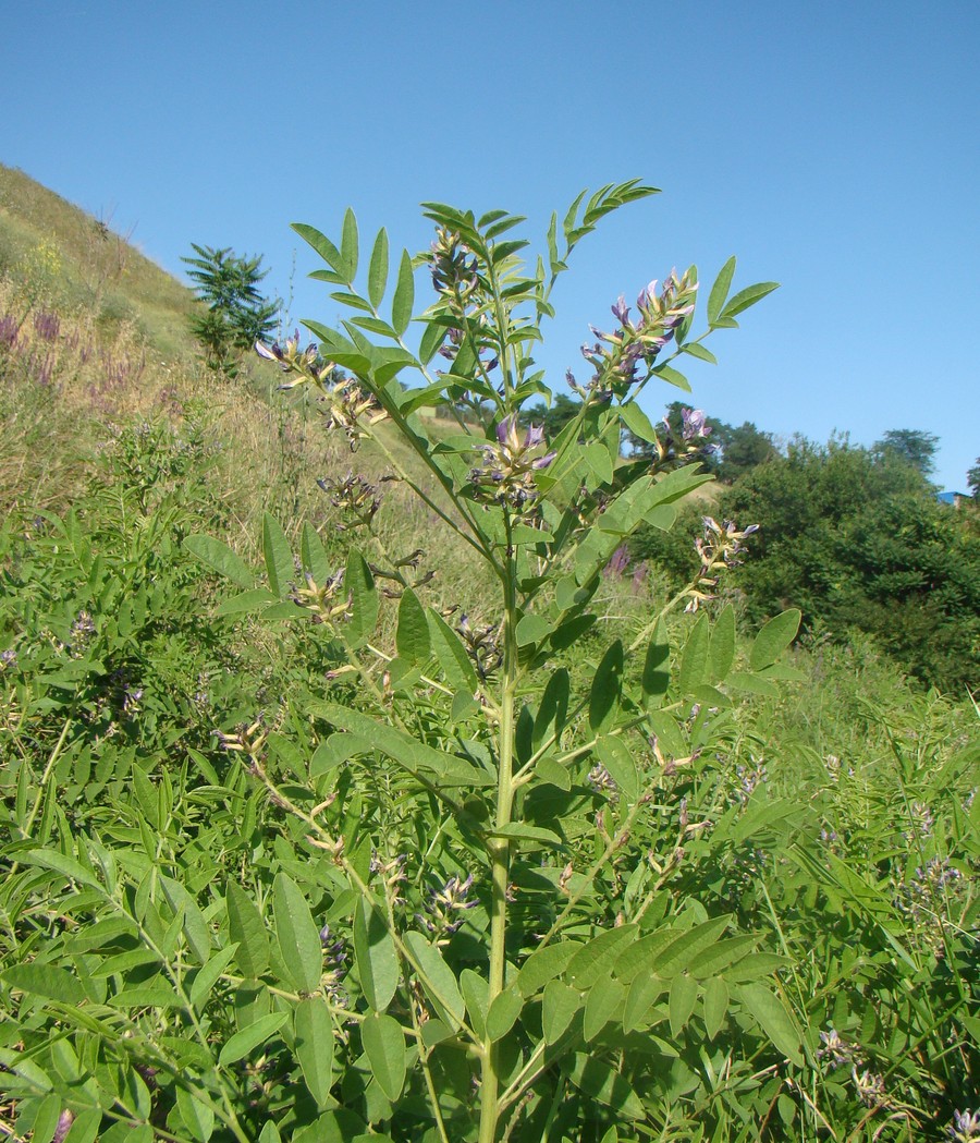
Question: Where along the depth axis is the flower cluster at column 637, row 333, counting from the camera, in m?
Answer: Depth: 0.351 metres.

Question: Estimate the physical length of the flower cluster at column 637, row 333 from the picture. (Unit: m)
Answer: It's about 0.055 metres long.

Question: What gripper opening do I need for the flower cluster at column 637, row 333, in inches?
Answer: Maybe 0.8 inches.

